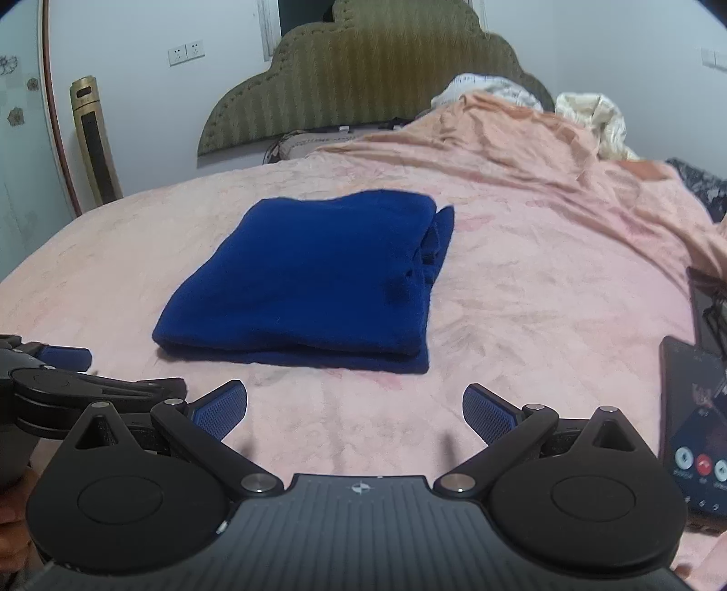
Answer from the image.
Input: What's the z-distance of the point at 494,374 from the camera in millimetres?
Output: 200
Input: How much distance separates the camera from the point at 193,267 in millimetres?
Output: 362
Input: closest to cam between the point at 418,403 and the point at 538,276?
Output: point at 418,403
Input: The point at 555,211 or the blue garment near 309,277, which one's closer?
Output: blue garment near 309,277
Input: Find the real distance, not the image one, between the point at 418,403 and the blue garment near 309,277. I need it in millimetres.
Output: 137
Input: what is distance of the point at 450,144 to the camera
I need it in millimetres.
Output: 648
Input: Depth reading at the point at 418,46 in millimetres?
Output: 1322
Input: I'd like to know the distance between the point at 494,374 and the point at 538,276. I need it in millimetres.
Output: 134
